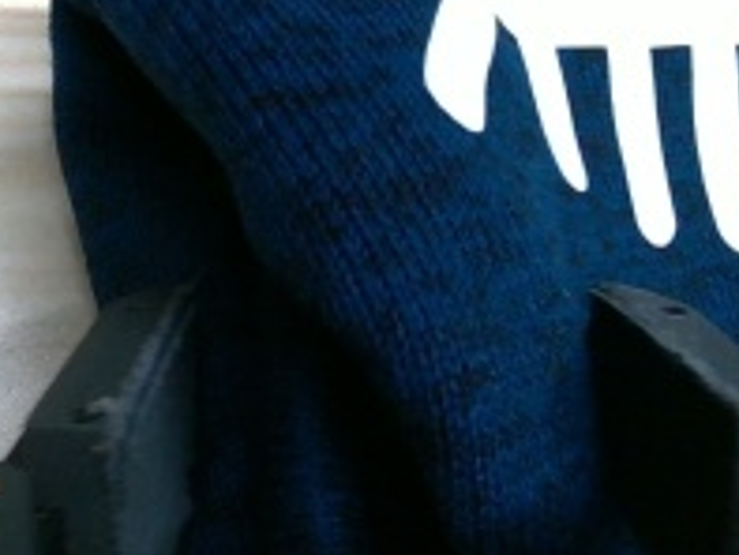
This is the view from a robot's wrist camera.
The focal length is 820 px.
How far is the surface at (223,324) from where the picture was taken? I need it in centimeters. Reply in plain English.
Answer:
In camera coordinates, the surface at (223,324) has a depth of 8.7 cm.
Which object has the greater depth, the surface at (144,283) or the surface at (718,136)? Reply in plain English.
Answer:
Comparing the surface at (144,283) with the surface at (718,136), the object at greater depth is the surface at (718,136).
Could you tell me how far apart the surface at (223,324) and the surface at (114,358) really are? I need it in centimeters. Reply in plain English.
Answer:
The 3D distance between the surface at (223,324) and the surface at (114,358) comes to 1.4 cm.
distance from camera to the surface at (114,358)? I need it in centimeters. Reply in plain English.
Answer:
The surface at (114,358) has a depth from the camera of 7.5 cm.
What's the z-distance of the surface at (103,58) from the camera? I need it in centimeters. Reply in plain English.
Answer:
Relative to the camera, the surface at (103,58) sits at a depth of 9.4 cm.
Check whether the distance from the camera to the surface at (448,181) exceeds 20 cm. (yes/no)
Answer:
no
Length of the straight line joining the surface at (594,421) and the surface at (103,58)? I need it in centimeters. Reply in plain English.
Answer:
The direct distance between the surface at (594,421) and the surface at (103,58) works out to 6.8 cm.
